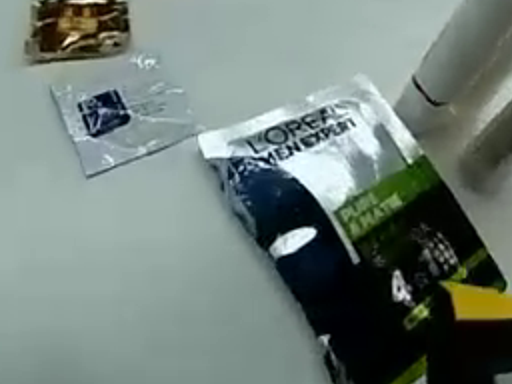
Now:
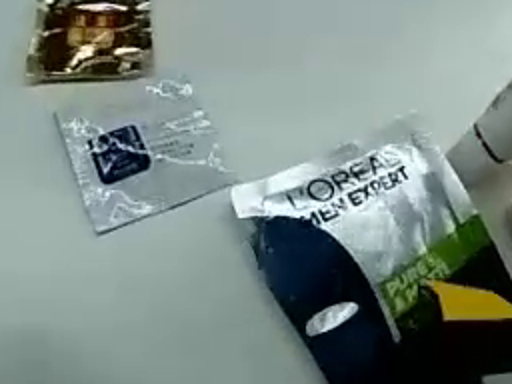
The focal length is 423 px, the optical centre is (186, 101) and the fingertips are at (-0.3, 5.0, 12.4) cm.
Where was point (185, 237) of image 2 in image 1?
[162, 176]
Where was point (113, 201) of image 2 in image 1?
[99, 149]
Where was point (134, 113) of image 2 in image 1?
[116, 81]
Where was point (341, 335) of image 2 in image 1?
[303, 255]
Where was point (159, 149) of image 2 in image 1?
[137, 107]
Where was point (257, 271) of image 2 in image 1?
[224, 201]
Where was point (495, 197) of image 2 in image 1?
[444, 146]
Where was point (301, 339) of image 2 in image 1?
[267, 258]
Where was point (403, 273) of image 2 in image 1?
[355, 202]
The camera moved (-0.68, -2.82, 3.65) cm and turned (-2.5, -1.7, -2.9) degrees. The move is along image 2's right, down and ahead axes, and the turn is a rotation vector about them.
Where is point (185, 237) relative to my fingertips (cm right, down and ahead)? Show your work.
In image 1: (162, 176)
Lens distortion: small
With the camera's turn undone = (162, 176) rotated by (2.5, 1.7, 2.9) degrees = (171, 156)
Disparity in y = 156 − 237 = -81 px
Pixels from centre = 156 − 101 = 55 px
Depth = (focal length × move down − pixels from centre × move ahead) / disparity = (423 × (-2.82) − 55 × 3.65) / (-81) = (-1192.86 − 200.75) / (-81) = -1393.61 / (-81) = 17.2 cm
Right of the camera ≈ -0.1 cm
Down from the camera ≈ 5.7 cm
Offset = (right, down, depth) − fingertips = (-0.1, 5.7, 17.2) − (-0.3, 5.0, 12.4) = (0.2, 0.7, 4.8) cm
Is that point where the fingertips would close? no
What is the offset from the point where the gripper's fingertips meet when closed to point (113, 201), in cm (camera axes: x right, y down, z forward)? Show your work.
In image 1: (99, 149)
Lens distortion: small
With the camera's turn undone = (99, 149) rotated by (2.5, 1.7, 2.9) degrees = (110, 126)
Disparity in y = 126 − 201 = -75 px
Pixels from centre = 126 − 101 = 25 px
Depth = (focal length × move down − pixels from centre × move ahead) / disparity = (423 × (-2.82) − 25 × 3.65) / (-75) = (-1192.86 − 91.25) / (-75) = -1284.11 / (-75) = 17.1 cm
Right of the camera ≈ -3.1 cm
Down from the camera ≈ 4.2 cm
Offset = (right, down, depth) − fingertips = (-3.1, 4.2, 17.1) − (-0.3, 5.0, 12.4) = (-2.8, -0.8, 4.7) cm
Is that point where the fingertips would close? no
